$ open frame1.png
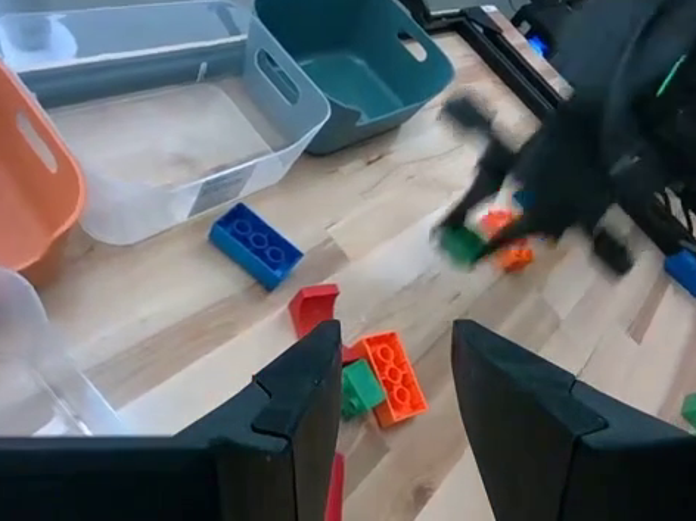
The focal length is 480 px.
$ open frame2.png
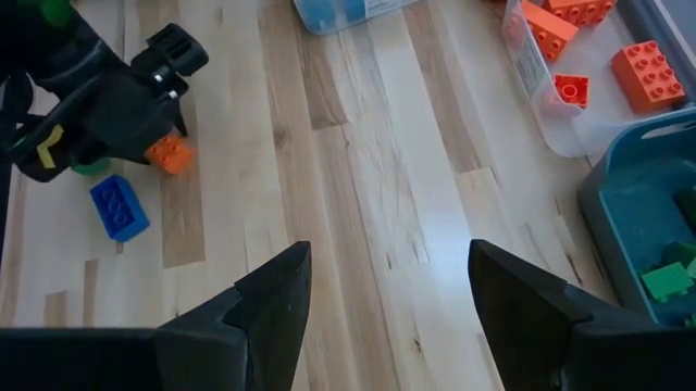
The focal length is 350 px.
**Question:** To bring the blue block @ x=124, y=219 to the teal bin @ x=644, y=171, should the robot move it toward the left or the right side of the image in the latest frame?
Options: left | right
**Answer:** right

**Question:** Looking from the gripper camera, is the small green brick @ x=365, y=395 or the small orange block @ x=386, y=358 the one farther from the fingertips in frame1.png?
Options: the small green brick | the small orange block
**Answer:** the small orange block

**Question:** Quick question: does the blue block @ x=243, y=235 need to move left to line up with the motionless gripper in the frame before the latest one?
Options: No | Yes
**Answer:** No

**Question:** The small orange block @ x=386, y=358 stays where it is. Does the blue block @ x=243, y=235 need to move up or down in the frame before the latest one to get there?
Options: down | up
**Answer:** down

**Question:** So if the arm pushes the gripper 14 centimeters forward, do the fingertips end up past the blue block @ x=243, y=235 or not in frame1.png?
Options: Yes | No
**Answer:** No

